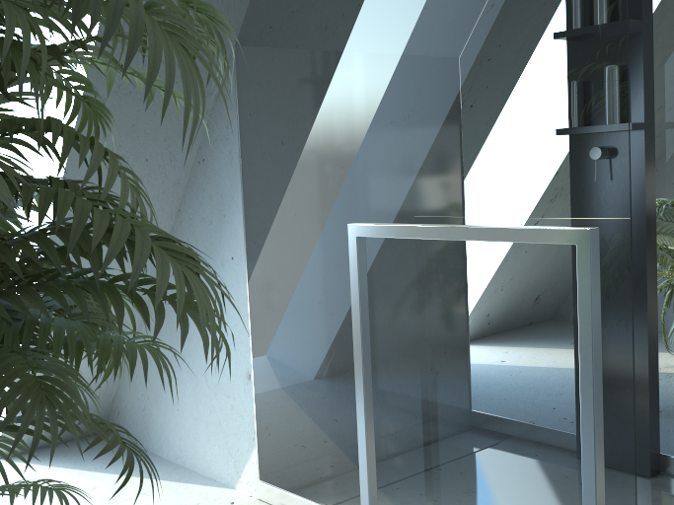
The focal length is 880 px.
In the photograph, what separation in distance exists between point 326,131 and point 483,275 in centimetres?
60

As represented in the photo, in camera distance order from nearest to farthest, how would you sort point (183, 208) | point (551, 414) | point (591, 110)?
point (591, 110) < point (551, 414) < point (183, 208)

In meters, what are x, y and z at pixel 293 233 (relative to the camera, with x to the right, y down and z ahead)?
(-0.12, -0.05, 2.41)

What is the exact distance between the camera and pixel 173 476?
2.88 meters

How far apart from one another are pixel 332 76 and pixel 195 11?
0.92m

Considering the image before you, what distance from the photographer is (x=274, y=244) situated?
2.48 meters

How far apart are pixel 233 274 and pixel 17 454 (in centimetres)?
110

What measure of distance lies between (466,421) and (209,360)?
1.04 metres

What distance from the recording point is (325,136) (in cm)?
228

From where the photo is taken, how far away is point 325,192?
230 cm

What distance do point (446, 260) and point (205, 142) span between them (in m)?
1.00

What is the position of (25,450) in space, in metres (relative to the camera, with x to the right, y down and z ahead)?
(-0.59, 0.38, 1.63)

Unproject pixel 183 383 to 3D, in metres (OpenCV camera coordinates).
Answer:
(-0.52, 0.44, 2.93)

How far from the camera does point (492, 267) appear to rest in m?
1.92

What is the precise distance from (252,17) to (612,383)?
139 cm

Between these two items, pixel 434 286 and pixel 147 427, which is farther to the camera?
pixel 147 427

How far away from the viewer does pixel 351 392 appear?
7.55ft

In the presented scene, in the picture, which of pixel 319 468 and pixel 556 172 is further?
pixel 319 468

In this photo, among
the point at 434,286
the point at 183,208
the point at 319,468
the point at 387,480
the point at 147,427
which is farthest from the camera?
the point at 147,427

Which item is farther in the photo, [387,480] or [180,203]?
[180,203]

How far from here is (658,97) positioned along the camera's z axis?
2.67m

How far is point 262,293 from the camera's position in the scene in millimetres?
2547

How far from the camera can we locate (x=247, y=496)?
8.81 ft
